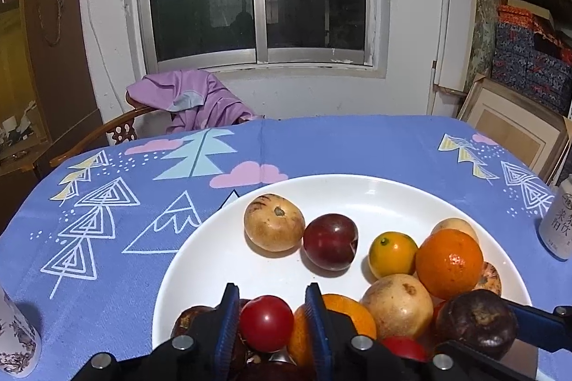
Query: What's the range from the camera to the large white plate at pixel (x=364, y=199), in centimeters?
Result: 23.5 centimeters
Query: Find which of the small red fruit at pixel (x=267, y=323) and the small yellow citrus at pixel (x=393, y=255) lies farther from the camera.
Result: The small yellow citrus
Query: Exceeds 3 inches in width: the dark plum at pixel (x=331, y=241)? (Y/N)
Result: N
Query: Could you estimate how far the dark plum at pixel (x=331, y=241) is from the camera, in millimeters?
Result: 176 millimeters
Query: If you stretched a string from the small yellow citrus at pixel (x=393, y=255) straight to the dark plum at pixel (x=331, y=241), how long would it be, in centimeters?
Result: 4.2 centimeters
